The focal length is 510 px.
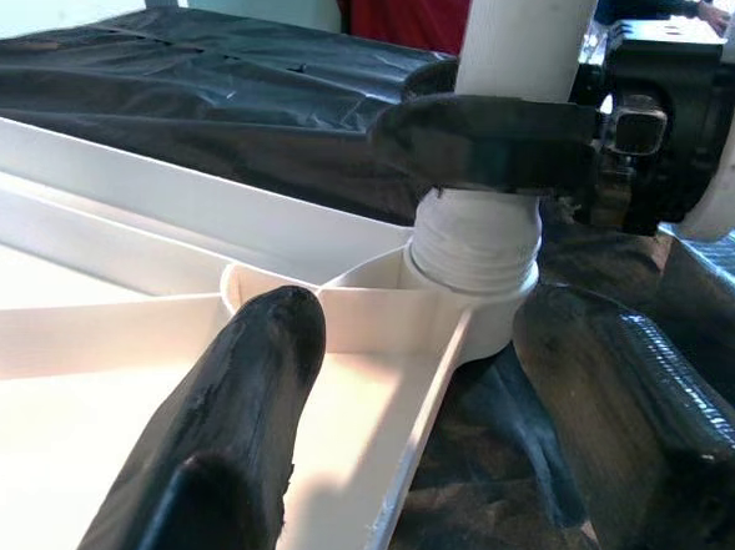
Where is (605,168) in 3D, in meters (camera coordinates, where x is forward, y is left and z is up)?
(0.141, -0.067, 0.030)

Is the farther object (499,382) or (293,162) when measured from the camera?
(293,162)

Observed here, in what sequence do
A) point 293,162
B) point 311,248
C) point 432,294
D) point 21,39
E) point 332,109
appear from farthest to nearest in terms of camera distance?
point 21,39 → point 332,109 → point 293,162 → point 311,248 → point 432,294

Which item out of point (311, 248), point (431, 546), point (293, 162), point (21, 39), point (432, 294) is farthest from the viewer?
point (21, 39)

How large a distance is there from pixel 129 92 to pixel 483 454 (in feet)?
1.145

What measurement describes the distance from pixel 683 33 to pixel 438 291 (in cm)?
10.3

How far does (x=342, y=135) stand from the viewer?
305 millimetres

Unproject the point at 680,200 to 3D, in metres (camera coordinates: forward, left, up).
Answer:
(0.142, -0.090, 0.021)

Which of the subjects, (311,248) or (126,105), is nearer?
(311,248)

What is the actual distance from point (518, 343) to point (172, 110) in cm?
32.0

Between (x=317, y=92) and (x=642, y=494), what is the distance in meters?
0.393

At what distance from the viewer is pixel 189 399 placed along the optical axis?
0.064m

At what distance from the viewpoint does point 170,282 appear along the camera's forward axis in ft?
0.641

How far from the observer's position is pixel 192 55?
1.565 feet

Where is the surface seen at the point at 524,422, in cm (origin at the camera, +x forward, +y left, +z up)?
(17.0, -5.4, -5.0)

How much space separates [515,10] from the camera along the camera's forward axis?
0.139 m

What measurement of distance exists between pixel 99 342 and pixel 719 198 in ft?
0.621

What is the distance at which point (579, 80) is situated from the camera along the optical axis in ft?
0.497

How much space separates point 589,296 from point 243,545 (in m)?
0.063

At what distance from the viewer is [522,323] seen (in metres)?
0.099

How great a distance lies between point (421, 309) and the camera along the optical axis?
0.570ft

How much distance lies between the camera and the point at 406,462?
128mm

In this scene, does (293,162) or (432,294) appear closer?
(432,294)
